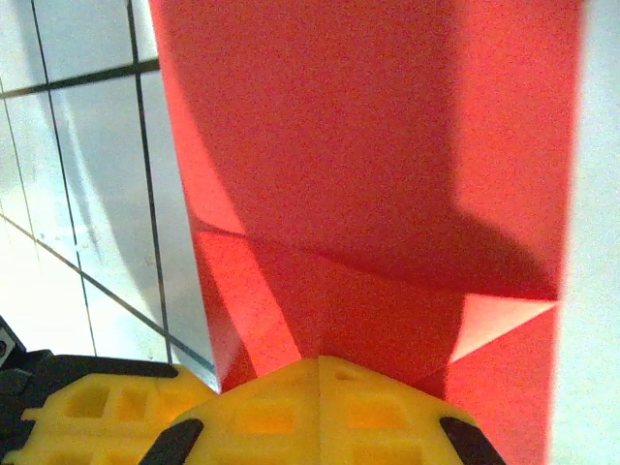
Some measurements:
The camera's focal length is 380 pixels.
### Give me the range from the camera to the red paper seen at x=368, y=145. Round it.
roughly 7 centimetres

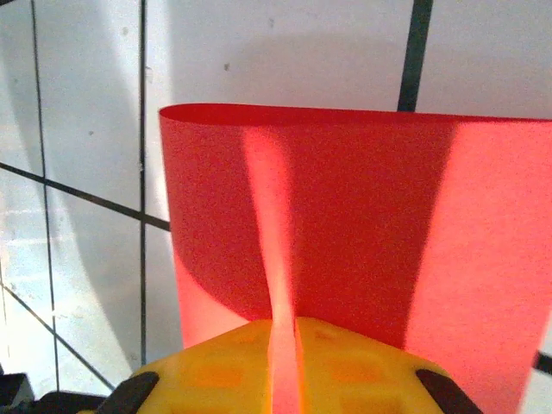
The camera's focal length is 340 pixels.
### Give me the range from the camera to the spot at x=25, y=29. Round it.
roughly 19 centimetres

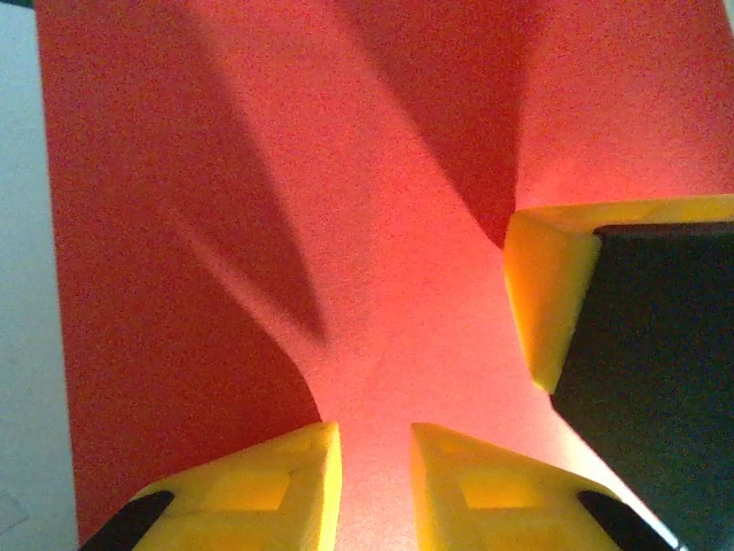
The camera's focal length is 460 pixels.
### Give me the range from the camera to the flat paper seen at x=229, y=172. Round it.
roughly 8 centimetres

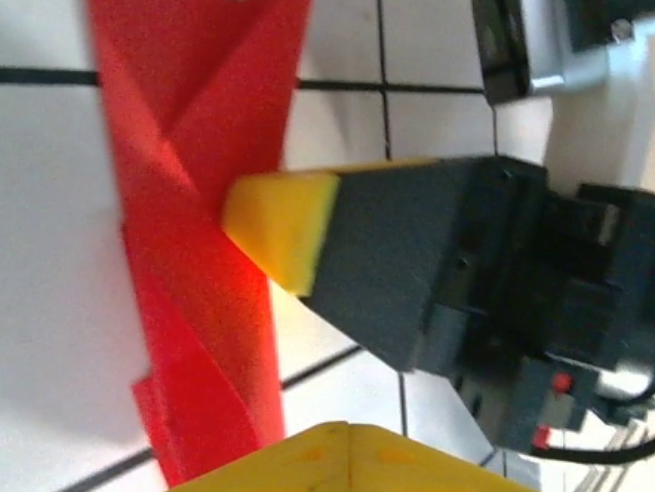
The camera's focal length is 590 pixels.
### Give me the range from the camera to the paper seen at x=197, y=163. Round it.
roughly 16 centimetres

